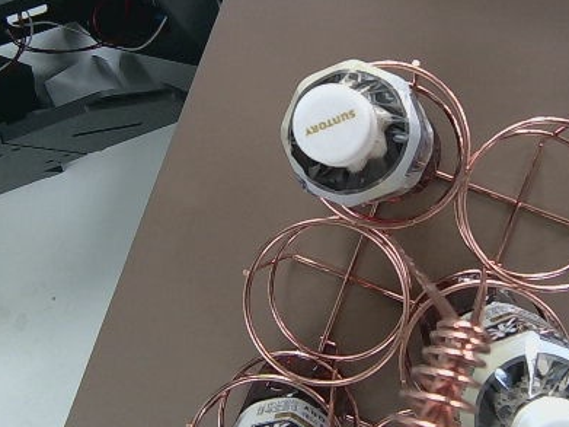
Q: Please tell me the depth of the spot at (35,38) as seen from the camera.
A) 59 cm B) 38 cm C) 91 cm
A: A)
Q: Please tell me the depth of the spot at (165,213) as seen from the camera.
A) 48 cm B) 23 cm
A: A)
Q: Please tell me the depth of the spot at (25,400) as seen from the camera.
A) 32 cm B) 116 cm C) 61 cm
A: C)
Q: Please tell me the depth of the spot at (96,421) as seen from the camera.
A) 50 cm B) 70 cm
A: A)
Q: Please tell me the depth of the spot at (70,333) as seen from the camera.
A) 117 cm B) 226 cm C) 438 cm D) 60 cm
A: D)
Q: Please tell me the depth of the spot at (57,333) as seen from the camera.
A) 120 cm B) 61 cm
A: B)
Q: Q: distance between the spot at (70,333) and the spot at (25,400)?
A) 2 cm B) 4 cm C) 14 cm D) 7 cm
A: D)
